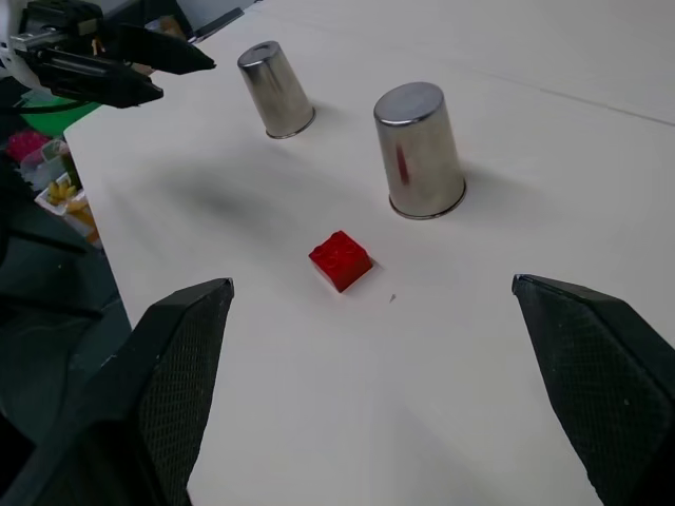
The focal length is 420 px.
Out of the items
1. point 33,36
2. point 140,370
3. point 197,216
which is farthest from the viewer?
point 197,216

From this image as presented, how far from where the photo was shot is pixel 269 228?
340 millimetres

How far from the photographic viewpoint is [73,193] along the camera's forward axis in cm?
146.1

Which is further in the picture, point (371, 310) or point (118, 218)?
point (118, 218)

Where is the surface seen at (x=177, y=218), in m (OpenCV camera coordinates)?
(-0.146, -0.032, 0.393)

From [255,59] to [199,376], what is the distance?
1.218 ft

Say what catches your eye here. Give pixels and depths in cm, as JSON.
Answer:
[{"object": "block", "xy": [340, 259], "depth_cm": 27.3}]

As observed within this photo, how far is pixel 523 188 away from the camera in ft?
0.93

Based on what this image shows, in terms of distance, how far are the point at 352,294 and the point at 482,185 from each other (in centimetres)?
12.3

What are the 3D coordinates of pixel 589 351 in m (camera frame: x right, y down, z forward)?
(0.045, 0.017, 0.073)

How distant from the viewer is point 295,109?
1.380ft

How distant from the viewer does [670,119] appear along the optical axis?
0.920 ft

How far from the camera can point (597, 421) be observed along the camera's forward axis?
7.0 cm

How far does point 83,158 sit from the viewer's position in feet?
1.82

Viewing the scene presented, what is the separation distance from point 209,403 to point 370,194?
0.859ft

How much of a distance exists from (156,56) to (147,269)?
174mm

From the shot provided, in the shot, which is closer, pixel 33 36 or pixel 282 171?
pixel 33 36

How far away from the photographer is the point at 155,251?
374mm
